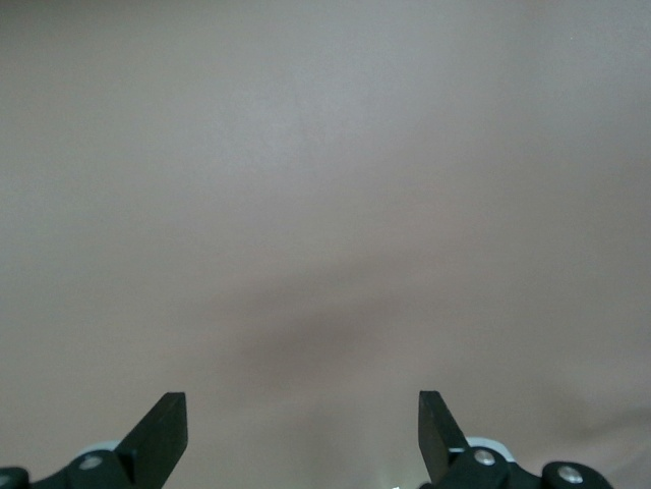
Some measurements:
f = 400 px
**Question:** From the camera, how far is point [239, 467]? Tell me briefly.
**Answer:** About 0.646 m.

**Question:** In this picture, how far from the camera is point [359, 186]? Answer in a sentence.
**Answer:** It's roughly 0.584 m from the lens.

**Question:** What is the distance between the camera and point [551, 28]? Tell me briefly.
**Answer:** 0.564 m from the camera.

